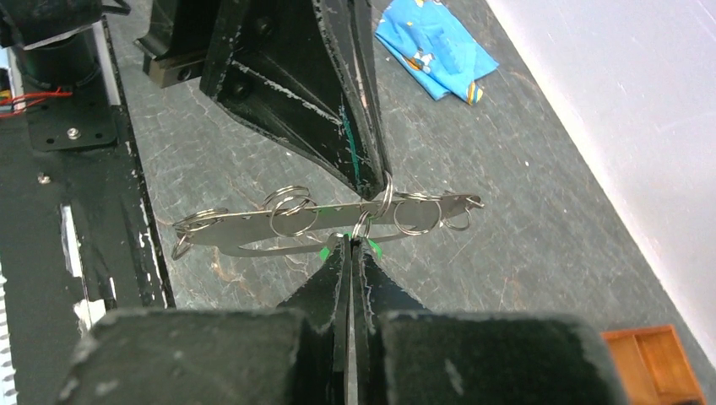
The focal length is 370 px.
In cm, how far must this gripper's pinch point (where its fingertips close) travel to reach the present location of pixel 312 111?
5.7

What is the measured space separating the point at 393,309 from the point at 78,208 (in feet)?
1.254

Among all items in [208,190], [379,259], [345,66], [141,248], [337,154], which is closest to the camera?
[345,66]

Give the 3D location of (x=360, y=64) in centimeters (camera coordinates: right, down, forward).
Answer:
(0.2, -5.3, 13.9)

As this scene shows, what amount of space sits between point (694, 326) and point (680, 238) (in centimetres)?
14.5

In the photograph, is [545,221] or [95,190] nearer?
[95,190]

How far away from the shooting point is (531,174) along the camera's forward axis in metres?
0.599

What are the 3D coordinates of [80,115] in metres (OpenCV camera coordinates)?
(-0.286, -0.092, 0.375)

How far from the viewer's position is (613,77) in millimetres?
628

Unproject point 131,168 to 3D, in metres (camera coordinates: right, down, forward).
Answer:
(-0.235, -0.037, 0.379)

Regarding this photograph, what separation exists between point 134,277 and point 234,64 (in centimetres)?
28.7

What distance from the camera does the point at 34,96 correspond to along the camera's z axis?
1.197ft

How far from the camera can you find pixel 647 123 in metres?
0.601

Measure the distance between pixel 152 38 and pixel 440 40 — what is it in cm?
52.2

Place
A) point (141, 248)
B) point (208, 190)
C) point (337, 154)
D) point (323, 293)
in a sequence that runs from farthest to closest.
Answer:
point (208, 190), point (141, 248), point (337, 154), point (323, 293)

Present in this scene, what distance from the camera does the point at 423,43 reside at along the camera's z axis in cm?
57.3

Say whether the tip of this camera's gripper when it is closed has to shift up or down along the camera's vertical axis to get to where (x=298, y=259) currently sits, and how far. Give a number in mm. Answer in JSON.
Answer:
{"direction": "down", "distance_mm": 45}

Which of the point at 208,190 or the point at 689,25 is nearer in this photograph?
the point at 208,190

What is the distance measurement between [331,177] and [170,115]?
200 millimetres

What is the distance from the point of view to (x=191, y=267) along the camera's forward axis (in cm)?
36.2

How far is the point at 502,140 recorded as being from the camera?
0.608 meters

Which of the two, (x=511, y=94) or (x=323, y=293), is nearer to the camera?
(x=323, y=293)

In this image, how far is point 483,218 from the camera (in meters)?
0.523

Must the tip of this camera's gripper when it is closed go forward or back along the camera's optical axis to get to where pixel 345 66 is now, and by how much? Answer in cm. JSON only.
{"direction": "back", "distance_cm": 1.9}

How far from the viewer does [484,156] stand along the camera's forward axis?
57.6 cm

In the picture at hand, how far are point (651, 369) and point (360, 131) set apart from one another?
2.032 feet

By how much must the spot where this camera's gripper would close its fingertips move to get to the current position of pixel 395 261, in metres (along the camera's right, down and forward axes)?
(0.050, 0.053, 0.296)
